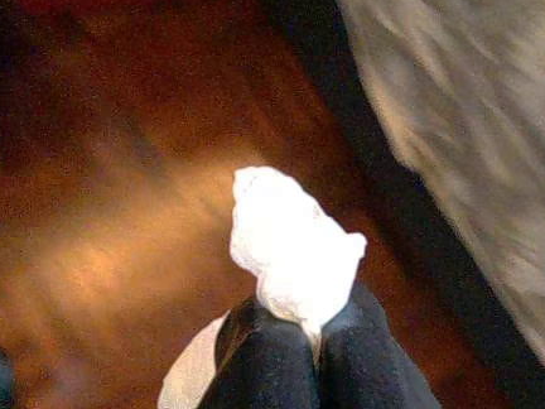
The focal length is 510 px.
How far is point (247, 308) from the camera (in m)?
0.101
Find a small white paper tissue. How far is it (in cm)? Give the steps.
Position in the image: (302, 258)
Opposite edges: (235, 207), (347, 299)
Apparent size = sqrt((347 - 235)**2 + (299 - 207)**2) = 145 px
Physical size ~ 2.5 cm
Distance from the camera = focal length * physical size / apparent size = 510 * 2.5 / 145 = 8.8 cm
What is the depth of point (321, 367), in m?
0.074
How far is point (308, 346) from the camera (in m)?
0.076
